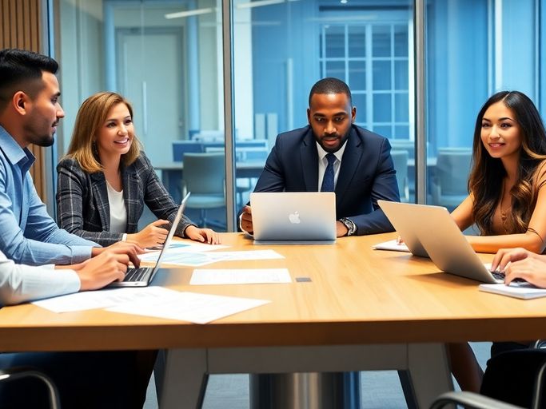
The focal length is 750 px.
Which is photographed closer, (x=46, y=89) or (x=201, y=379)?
(x=201, y=379)

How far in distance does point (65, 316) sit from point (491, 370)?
3.55 feet

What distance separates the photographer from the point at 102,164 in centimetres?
342

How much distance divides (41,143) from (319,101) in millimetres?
1446

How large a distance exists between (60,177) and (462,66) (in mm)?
3561

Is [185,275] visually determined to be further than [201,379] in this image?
Yes

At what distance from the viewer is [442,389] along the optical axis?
1673 mm

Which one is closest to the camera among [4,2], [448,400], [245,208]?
[448,400]

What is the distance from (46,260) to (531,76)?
15.0ft

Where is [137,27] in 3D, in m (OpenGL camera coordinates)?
(-1.04, 1.35, -5.78)

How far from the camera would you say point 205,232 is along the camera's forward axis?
9.83ft

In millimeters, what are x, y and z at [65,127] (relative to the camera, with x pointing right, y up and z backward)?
(-1586, 589, -5787)

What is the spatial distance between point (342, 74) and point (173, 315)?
4.51 metres

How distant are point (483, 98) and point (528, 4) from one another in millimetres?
813

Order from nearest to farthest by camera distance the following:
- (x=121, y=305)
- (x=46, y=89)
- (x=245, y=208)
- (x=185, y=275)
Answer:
(x=121, y=305), (x=185, y=275), (x=46, y=89), (x=245, y=208)

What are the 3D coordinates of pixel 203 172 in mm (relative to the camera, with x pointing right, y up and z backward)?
(-531, 248, -5770)

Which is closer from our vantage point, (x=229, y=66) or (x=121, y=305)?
(x=121, y=305)

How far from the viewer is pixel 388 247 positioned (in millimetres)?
2611

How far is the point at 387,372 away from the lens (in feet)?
12.6

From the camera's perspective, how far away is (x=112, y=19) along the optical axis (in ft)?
19.0

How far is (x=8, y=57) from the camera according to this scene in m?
2.57

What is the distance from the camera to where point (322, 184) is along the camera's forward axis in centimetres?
363

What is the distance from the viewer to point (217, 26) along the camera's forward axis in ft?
18.7
